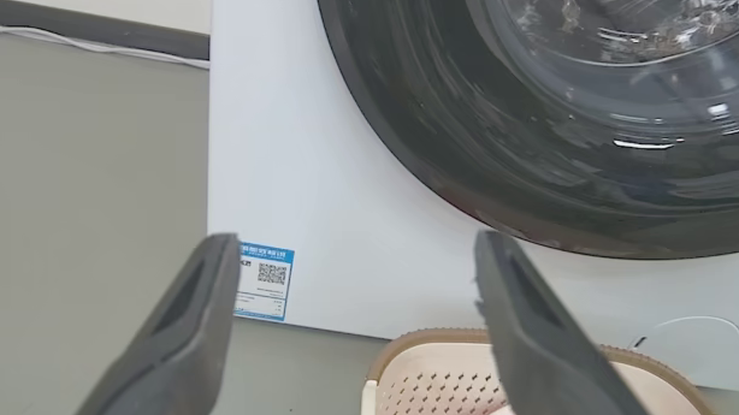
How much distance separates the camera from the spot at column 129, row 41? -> 0.988m
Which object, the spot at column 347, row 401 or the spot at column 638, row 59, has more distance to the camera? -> the spot at column 347, row 401
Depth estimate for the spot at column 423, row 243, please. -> 0.544m
